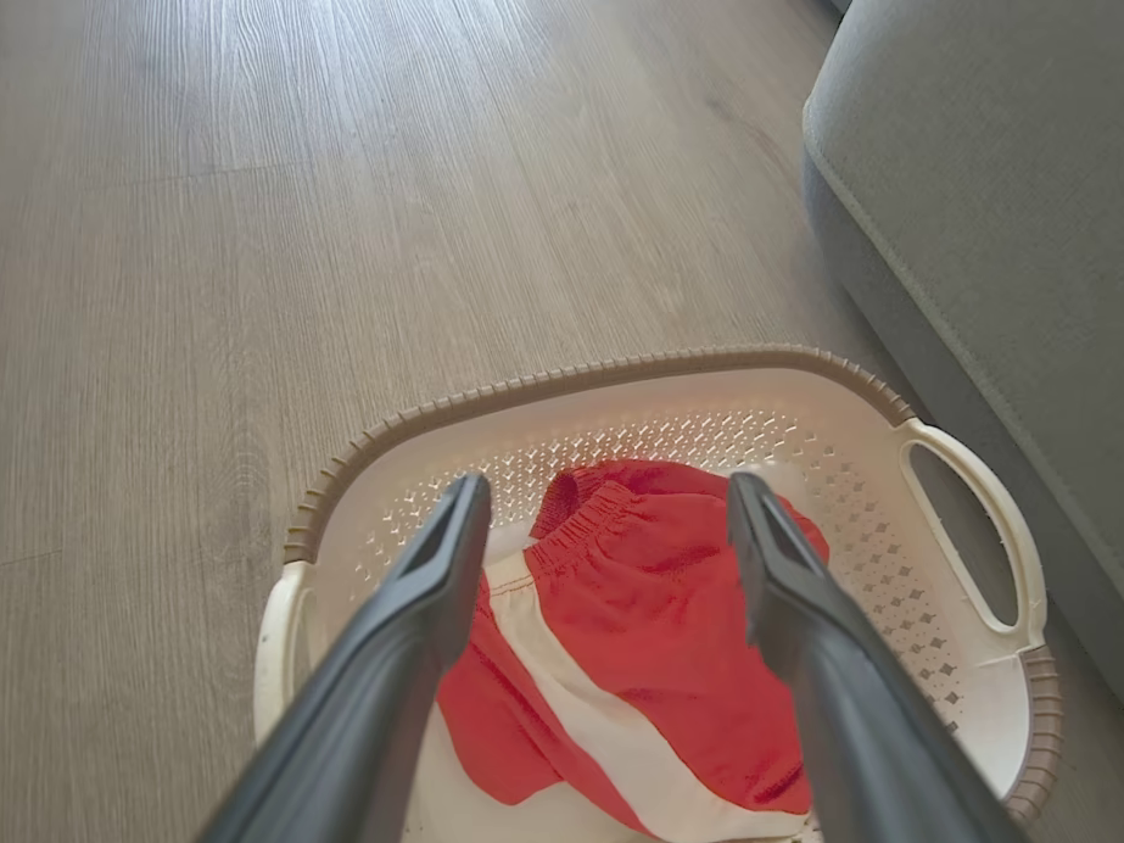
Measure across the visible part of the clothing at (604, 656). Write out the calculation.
Physical span ~ 18.2 cm
Edges: (567, 472), (641, 831)
Span in pixels = sqrt((641 - 567)**2 + (831 - 472)**2) = 367 px
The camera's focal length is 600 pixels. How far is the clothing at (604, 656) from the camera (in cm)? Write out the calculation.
Distance from the camera = focal length * physical span / span in pixels = 600 * 18.2 / 367 = 29.8 cm
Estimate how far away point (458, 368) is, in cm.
46.0
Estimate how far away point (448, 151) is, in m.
0.573
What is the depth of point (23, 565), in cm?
34.9
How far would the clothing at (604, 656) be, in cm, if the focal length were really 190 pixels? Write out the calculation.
Distance from the camera = focal length * physical span / span in pixels = 190 * 18.2 / 367 = 9.4 cm
